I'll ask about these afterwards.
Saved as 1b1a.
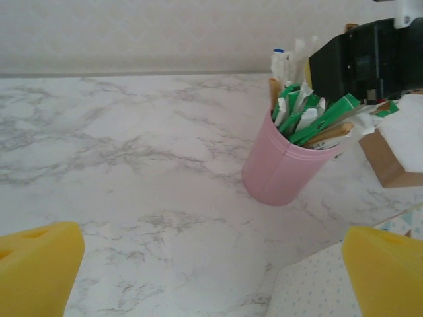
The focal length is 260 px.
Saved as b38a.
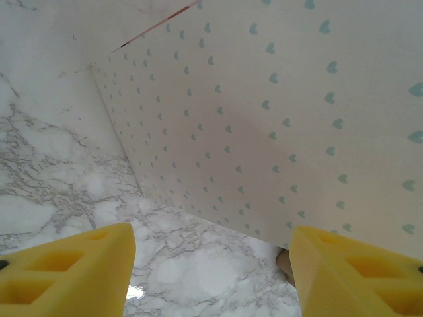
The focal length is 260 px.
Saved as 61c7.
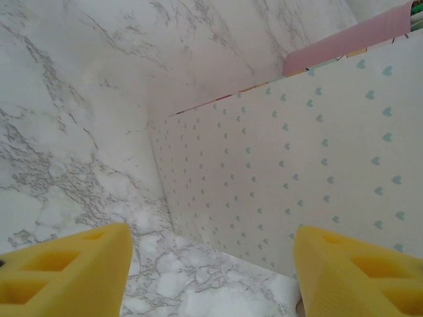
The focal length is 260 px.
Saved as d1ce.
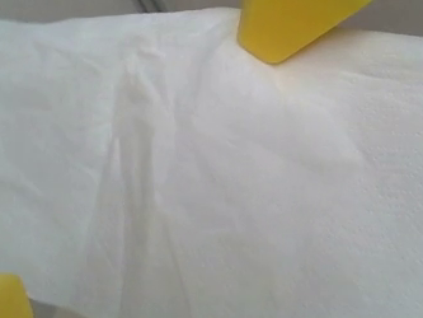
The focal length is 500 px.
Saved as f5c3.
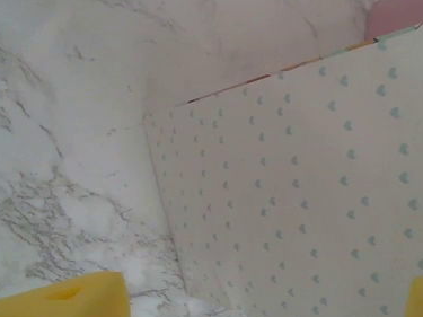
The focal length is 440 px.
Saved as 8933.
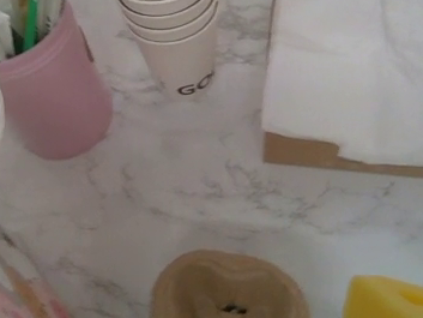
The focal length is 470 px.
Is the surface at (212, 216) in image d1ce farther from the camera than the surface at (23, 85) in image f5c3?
No.
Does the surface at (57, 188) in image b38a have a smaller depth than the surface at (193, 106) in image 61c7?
Yes.
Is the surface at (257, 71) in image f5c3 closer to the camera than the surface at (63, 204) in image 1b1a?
Yes.
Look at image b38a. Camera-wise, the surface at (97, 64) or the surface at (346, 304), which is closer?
The surface at (346, 304).
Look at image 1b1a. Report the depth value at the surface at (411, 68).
7.6 inches.
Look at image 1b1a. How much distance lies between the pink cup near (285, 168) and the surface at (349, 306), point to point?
7.0 inches.
